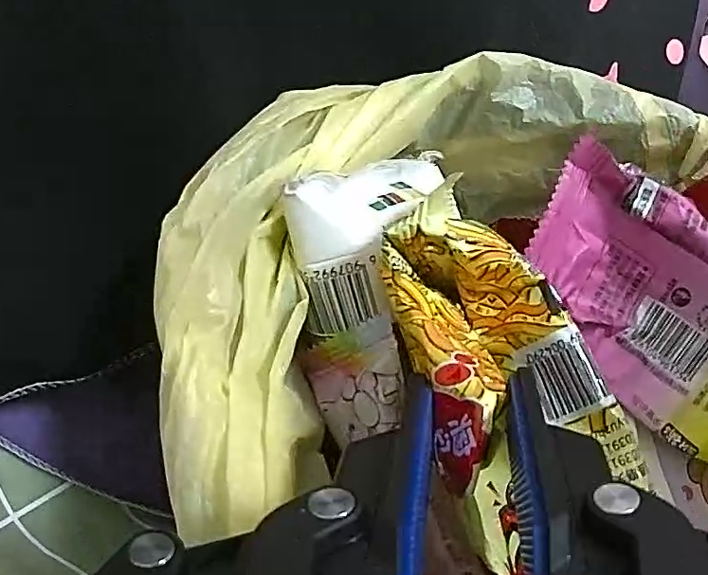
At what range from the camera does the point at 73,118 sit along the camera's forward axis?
135 millimetres

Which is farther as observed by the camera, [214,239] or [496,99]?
[496,99]

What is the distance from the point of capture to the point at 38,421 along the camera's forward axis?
180 millimetres

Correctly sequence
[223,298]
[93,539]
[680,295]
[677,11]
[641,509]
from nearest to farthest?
[641,509]
[223,298]
[680,295]
[93,539]
[677,11]

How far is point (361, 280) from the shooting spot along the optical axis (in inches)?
5.36

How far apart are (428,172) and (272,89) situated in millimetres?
53

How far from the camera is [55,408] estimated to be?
0.598 feet

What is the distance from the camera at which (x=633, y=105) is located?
17.9cm

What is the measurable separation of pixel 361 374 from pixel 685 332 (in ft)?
0.317

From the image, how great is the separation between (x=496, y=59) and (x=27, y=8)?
14.2 cm

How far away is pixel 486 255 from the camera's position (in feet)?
0.419

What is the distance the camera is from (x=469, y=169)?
0.197 meters

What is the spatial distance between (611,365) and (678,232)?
0.044 metres

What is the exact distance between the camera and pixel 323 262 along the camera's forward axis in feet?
0.454

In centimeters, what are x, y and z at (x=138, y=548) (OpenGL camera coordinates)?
(-3.1, -3.6, -7.2)

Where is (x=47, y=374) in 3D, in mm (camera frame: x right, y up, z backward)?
(-102, -29, -172)

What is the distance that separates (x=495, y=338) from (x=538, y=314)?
0.037ft

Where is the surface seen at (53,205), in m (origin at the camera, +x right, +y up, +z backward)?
(-0.084, 0.021, -0.144)

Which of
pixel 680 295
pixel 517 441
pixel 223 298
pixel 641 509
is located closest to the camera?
pixel 641 509

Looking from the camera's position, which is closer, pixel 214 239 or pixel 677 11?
pixel 214 239

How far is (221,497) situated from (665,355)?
0.423 feet

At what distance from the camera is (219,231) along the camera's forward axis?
5.16 inches

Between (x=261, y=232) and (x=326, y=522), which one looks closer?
(x=326, y=522)
